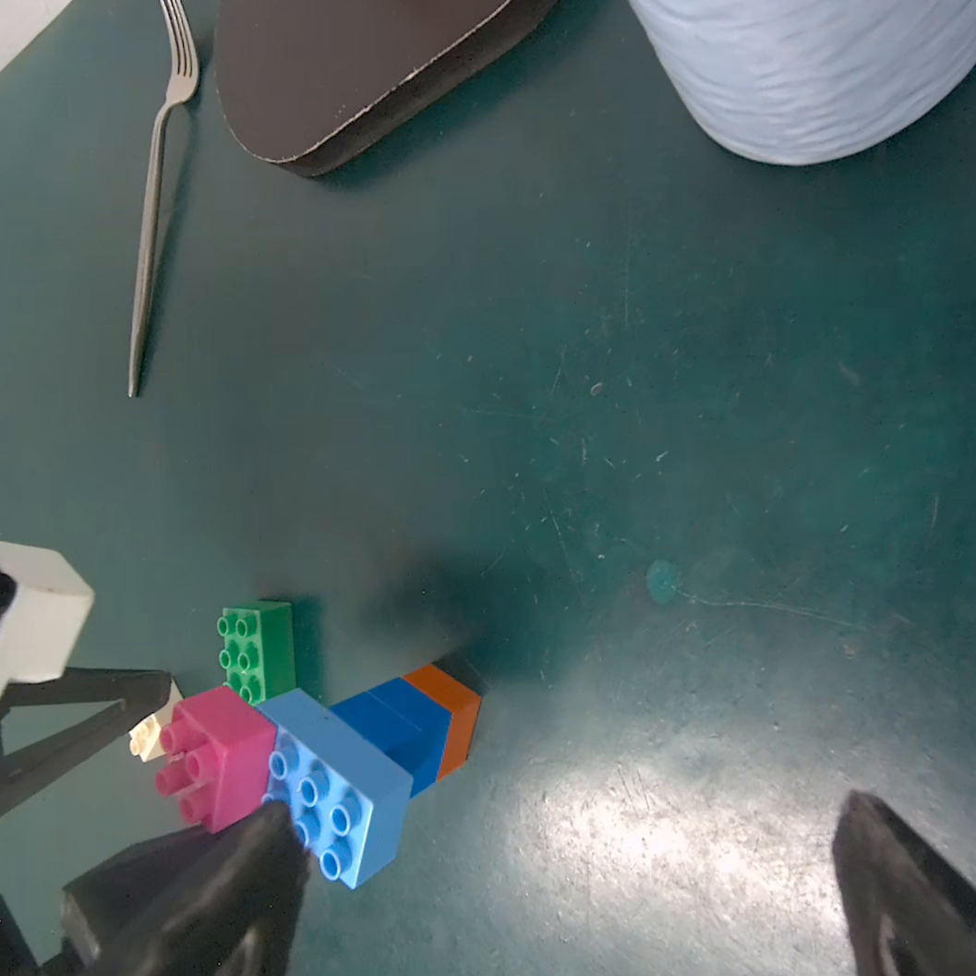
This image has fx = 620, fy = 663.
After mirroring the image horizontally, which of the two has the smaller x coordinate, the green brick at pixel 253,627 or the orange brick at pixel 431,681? the orange brick
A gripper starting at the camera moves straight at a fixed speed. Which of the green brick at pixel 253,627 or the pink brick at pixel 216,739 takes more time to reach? the green brick
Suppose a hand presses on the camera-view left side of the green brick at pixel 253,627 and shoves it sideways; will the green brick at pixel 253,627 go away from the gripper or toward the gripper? toward the gripper
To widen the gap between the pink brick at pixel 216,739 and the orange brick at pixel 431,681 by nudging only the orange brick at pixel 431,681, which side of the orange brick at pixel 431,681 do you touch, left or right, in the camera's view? left
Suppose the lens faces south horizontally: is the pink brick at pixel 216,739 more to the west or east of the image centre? east
